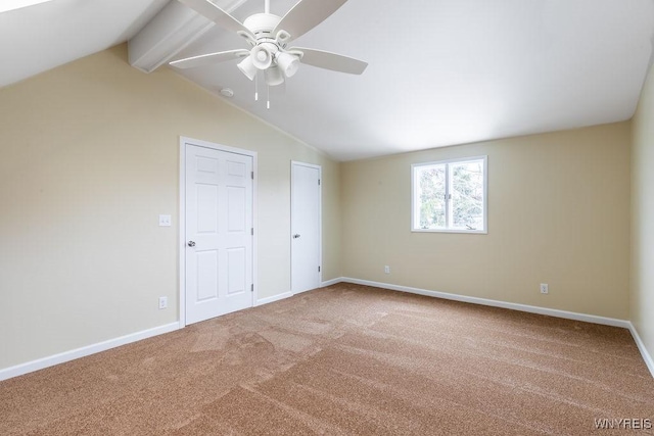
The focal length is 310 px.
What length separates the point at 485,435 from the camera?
1708mm

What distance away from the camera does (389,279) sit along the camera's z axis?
16.9 ft

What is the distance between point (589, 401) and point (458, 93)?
8.87 ft

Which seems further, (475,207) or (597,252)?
(475,207)

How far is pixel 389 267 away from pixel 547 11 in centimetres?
382

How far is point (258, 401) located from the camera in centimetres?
203

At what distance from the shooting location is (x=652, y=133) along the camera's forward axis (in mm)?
2385

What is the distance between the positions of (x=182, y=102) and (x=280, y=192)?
1.73m

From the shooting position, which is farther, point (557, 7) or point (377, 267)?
point (377, 267)

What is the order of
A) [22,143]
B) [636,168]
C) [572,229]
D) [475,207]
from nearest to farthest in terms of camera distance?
[22,143]
[636,168]
[572,229]
[475,207]

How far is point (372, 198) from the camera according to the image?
210 inches

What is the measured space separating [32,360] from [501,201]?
16.7 feet

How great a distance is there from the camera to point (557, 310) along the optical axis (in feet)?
12.1

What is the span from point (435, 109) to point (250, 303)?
10.9ft

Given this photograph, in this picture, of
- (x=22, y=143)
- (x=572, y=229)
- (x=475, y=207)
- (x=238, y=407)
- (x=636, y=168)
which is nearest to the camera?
(x=238, y=407)

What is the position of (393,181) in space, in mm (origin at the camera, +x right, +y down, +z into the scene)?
(1102, -606, 5074)

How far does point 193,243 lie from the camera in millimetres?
3541

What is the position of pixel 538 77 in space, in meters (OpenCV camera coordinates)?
(1.85, -1.23, 2.70)

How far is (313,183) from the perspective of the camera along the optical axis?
5.18 meters

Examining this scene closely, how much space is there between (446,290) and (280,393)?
321 cm

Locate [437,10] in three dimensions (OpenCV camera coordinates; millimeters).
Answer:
(774, -1449, 2152)

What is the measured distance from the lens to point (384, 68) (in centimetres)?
286

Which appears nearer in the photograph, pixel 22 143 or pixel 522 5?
pixel 522 5
